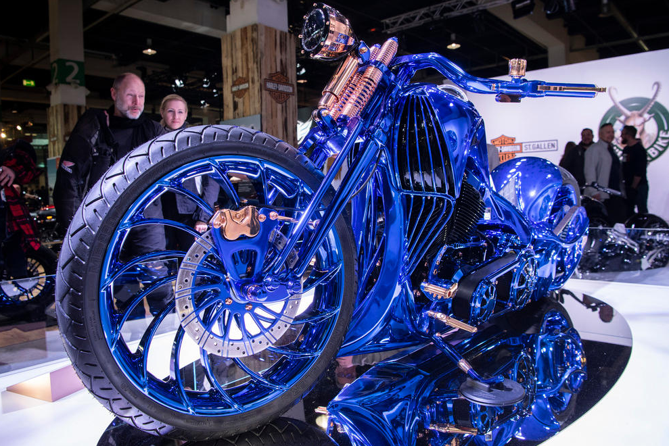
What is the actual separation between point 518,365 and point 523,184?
115cm

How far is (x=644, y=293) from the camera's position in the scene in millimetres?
3606

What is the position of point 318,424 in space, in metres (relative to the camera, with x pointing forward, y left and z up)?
(1.55, 0.05, -0.66)

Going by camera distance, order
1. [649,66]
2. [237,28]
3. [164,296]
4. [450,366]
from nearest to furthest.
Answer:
1. [450,366]
2. [164,296]
3. [237,28]
4. [649,66]

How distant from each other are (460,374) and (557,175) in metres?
1.46

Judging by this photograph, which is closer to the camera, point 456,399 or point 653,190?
point 456,399

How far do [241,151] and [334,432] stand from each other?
0.92 meters

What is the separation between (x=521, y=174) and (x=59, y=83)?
8.42 meters

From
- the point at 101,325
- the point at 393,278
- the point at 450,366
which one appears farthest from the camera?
the point at 450,366

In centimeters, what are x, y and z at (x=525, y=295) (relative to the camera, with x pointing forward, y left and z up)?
(241, -97, -37)

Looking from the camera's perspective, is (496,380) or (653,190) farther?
(653,190)

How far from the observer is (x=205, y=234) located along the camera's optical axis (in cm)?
129

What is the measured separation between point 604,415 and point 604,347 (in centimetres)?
78

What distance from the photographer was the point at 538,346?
2.29 meters

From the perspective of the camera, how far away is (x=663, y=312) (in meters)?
3.02

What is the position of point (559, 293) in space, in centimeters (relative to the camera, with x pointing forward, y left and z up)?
(346, -164, -51)

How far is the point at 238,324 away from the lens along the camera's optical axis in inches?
54.0

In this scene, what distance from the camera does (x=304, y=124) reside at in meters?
7.01

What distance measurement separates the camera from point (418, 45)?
1347 cm

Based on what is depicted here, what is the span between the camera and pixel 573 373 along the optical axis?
2.00 meters

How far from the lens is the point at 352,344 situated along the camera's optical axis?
5.67 ft

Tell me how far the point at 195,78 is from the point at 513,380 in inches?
665

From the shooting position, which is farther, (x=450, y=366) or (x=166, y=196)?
(x=166, y=196)
